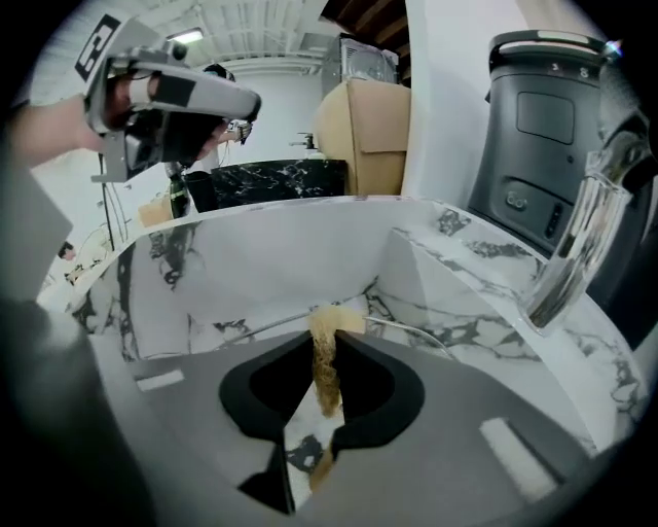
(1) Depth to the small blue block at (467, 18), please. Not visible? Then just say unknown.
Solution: unknown
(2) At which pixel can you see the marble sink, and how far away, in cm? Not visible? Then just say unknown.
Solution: (257, 269), 18.0 cm
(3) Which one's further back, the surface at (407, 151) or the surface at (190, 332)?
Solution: the surface at (407, 151)
